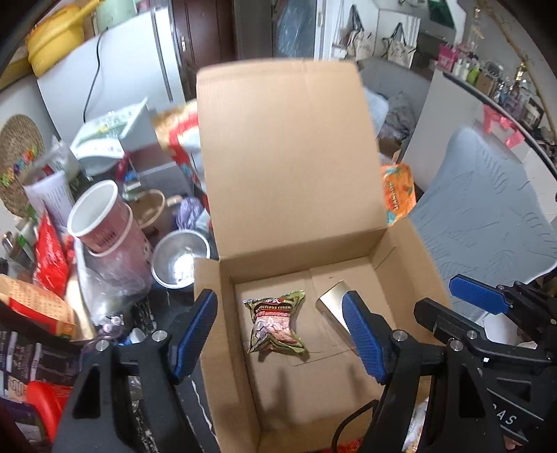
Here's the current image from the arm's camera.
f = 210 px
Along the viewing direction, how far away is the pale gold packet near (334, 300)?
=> 26.1 cm
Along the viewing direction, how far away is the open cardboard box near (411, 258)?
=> 23.3 cm
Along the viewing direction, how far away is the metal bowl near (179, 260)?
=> 32.6 cm
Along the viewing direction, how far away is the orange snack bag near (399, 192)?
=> 115.8 cm
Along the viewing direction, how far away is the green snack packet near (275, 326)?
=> 23.2 cm
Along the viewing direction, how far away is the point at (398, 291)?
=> 26.3 cm
